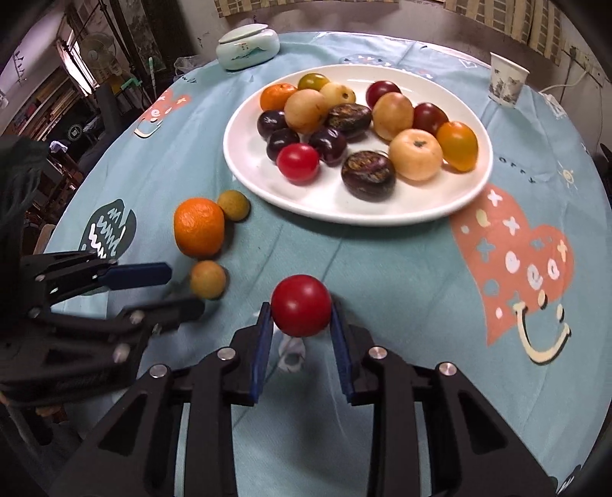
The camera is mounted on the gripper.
For this image, is point (241, 83) less than 7.3 inches away from the camera? Reply YES or NO.
NO
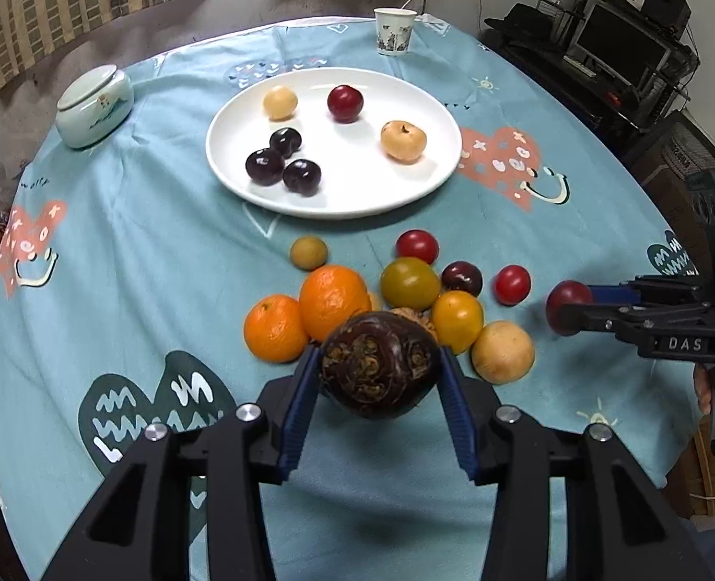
For this image, is point (351, 175) less than 8 inches away from the camera? Reply YES or NO.
NO
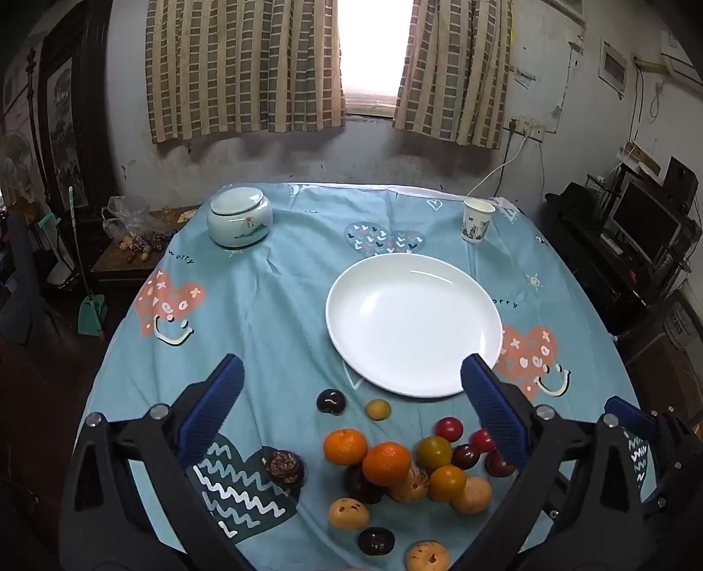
For this image, is point (451, 157) less than 82 inches away from the camera? Reply YES or NO.
YES
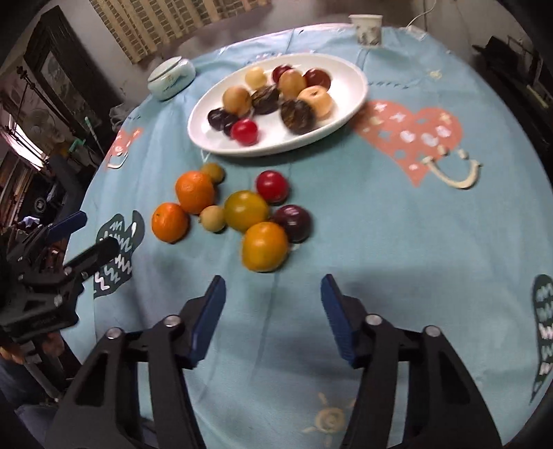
For this image, is point (214, 387) less than 3 inches away from the camera? Reply YES or NO.
NO
